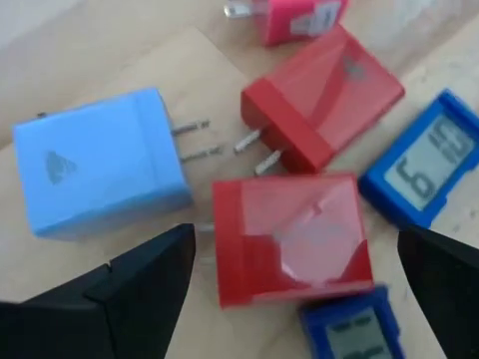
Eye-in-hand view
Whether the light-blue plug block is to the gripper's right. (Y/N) N
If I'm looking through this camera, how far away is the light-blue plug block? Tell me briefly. Looks like 0.113 metres.
